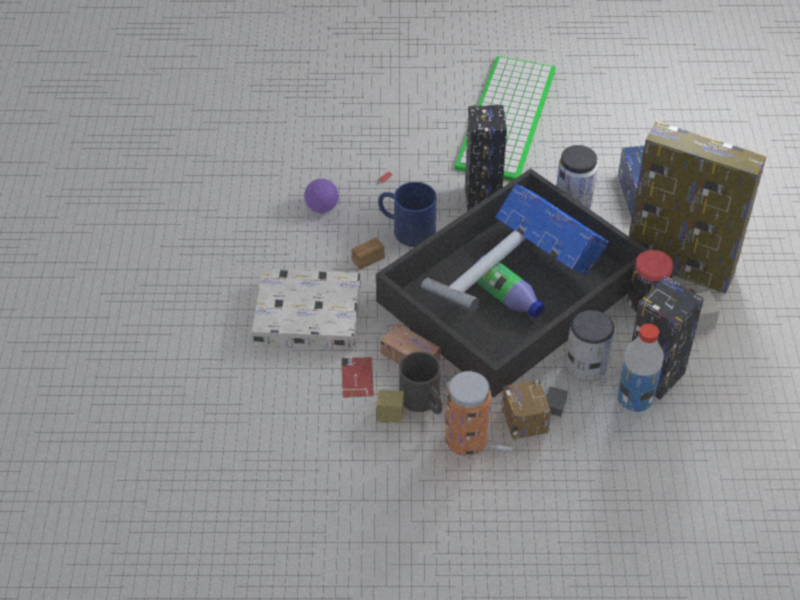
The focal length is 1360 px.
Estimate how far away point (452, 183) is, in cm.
268.8
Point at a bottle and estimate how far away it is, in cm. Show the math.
Pixel: (640, 373)
Endpoints: (623, 366), (659, 374)
Size in pixels = √((659 - 623)² + (374 - 366)²) = 37 px
True size ≈ 6.0 cm
Distance from the camera = focal length · true size / size in pixels = 1360 · 6.0 / 37 = 220.5 cm
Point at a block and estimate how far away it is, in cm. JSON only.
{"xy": [556, 400], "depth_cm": 231.1}
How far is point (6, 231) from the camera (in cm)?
260.5
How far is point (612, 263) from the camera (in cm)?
254.2
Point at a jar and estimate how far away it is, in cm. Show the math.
Pixel: (648, 275)
Endpoints: (629, 291), (667, 255)
Size in pixels = √((667 - 629)² + (291 - 255)²) = 52 px
True size ≈ 9.5 cm
Distance from the camera = focal length · true size / size in pixels = 1360 · 9.5 / 52 = 248.5 cm
